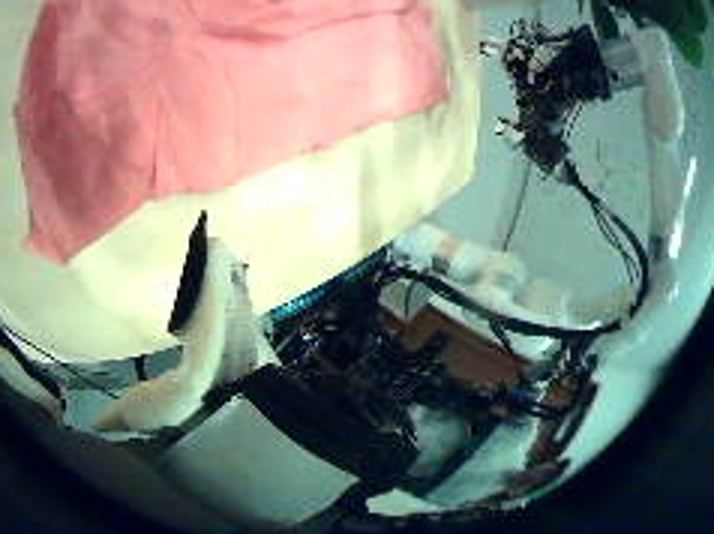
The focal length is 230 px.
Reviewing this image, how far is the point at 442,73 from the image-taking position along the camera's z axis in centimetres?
33.6

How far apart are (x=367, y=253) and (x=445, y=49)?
47.1 cm

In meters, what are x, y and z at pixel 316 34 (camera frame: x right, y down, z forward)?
(-0.038, -0.235, 0.147)

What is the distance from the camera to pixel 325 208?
0.33m

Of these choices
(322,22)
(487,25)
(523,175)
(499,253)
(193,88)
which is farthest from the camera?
(523,175)

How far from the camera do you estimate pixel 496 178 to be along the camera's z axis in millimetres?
1061

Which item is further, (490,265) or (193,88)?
(490,265)

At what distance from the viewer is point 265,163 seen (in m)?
0.20

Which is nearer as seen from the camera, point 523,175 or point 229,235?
point 229,235

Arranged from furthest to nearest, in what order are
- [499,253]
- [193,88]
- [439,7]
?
[499,253] > [439,7] > [193,88]

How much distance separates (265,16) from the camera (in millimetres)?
104

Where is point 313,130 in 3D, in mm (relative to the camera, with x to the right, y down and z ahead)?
(-47, -144, 214)

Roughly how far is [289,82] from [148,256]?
9.88 inches

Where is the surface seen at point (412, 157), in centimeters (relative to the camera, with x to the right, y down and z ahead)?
(11.6, -20.4, 41.3)

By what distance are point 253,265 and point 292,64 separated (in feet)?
0.85

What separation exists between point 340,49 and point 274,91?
0.337 ft

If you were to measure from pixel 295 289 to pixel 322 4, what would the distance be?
16.23 inches

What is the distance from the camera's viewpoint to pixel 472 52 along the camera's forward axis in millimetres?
393

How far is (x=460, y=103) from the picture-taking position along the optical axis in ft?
1.50

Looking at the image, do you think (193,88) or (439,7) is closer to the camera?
(193,88)

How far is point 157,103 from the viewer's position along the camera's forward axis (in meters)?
0.10

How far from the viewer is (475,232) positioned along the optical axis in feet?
4.42

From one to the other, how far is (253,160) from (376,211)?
0.27 metres
